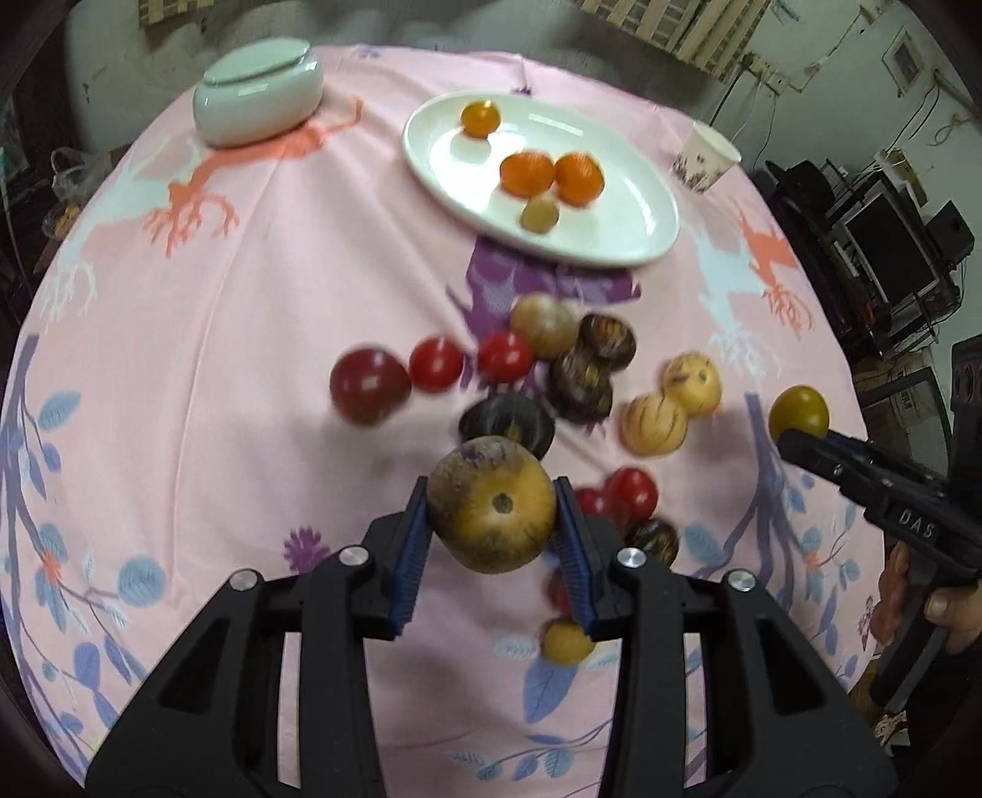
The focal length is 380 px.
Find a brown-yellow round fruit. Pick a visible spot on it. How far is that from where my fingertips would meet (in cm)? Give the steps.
Where the fingertips would meet: pixel (490, 488), depth ≈ 13.1 cm
Brown-yellow round fruit: pixel (489, 494), depth ≈ 10.0 cm
Forward = object depth - fingertip depth = 10.0 - 13.1 = -3.1 cm
Right of the fingertips ≈ 0.0 cm
Down from the fingertips ≈ -0.7 cm
Distance = sqrt(forward^2 + right^2 + down^2) = sqrt((-3.1)^2 + 0.0^2 + (-0.7)^2) = 3.2 cm
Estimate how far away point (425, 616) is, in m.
0.161
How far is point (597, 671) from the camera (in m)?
0.165
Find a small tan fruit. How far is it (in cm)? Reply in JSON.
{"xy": [652, 422], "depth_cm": 19.9}
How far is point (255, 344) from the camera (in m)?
0.187
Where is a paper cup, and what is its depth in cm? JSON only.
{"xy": [707, 156], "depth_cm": 32.2}
